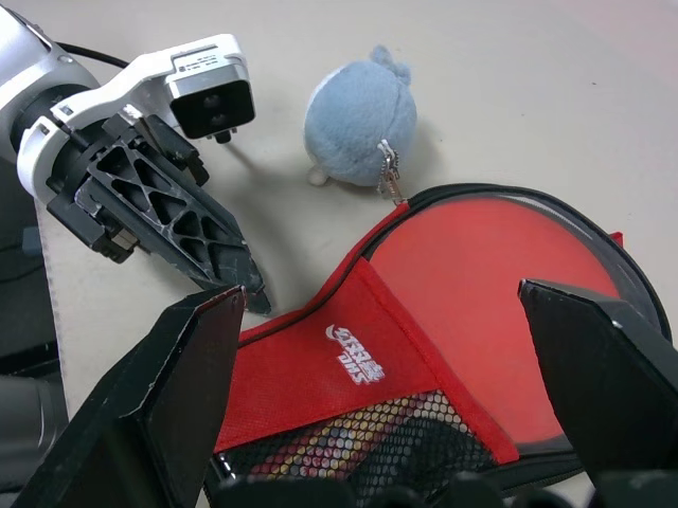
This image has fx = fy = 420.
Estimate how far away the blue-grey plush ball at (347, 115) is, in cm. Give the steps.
Real span ≈ 6.9 cm
Edges: (306, 109), (416, 125)
Span in pixels = √((416 − 306)² + (125 − 109)²) = 111 px
Distance from the camera = focal length × real span / span in pixels = 420 × 6.9 / 111 = 26.1 cm
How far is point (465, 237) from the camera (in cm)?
26.3
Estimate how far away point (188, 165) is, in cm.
19.2
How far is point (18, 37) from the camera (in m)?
0.185
